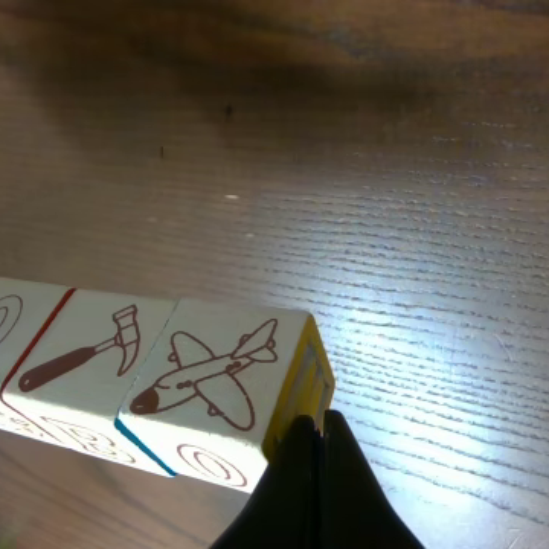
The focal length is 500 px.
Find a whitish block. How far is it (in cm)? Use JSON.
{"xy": [237, 374], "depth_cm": 9.3}
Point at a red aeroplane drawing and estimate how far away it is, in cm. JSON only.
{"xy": [203, 378], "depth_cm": 9.4}
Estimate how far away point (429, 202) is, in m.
0.179
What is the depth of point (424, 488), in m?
0.214
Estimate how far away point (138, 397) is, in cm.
9.4
